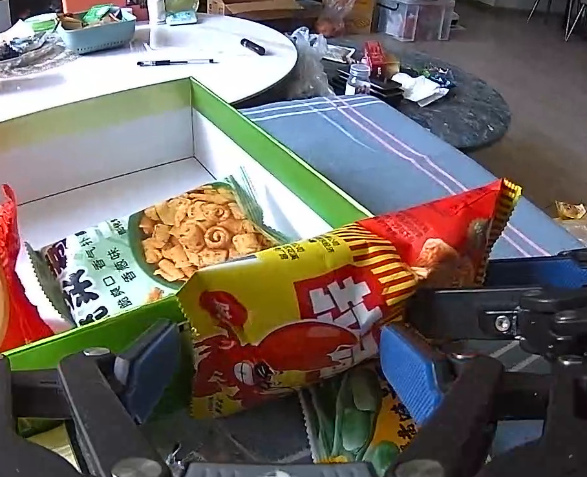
Taking depth into account, the white oval table near x=147, y=68 and the green box near x=273, y=150 are 66 cm apart.
The green-white snack bag near x=173, y=250 is at a depth of 22 cm.
Checking the green box near x=273, y=150 against the white oval table near x=147, y=68, the one with less depth is the green box.
In camera coordinates, the point at x=141, y=269 has a depth of 21 cm.
